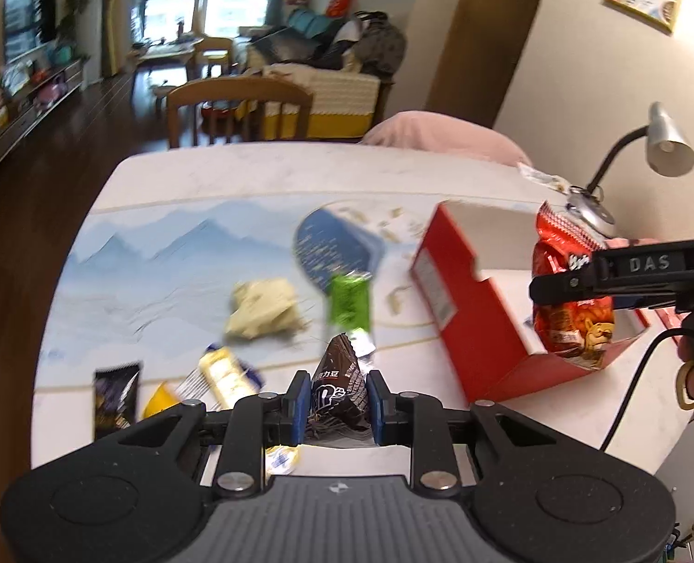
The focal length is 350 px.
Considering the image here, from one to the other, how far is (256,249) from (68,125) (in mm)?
3191

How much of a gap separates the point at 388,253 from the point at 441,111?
7.424ft

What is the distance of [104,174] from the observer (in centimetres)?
168.4

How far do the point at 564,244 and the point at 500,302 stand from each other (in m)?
0.09

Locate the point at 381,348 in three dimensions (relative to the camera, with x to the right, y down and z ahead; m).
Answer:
(0.036, 0.070, 0.359)

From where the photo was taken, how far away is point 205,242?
41.2cm

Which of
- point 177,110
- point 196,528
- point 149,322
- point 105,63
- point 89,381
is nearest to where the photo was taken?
point 196,528

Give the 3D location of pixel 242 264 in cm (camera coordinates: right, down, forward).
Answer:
(-12.5, -2.1, 40.1)

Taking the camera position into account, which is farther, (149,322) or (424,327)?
(424,327)

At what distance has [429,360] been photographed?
36.1 centimetres

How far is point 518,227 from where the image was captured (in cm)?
44.3

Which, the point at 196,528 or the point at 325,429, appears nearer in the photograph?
the point at 196,528

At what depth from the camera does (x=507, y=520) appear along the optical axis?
4.4 centimetres

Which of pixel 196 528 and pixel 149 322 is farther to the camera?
pixel 149 322

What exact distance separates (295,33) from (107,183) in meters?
2.50

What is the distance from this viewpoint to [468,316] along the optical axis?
0.34 metres

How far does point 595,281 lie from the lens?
0.14 meters

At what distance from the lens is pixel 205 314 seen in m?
0.34

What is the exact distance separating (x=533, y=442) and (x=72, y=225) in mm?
1948

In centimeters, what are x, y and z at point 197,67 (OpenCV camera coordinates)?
(-175.3, -258.5, 328.8)

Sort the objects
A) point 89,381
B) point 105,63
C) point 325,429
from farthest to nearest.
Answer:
point 105,63 > point 89,381 > point 325,429

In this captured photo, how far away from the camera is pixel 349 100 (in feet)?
6.21

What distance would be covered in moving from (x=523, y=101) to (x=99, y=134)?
2.83 meters
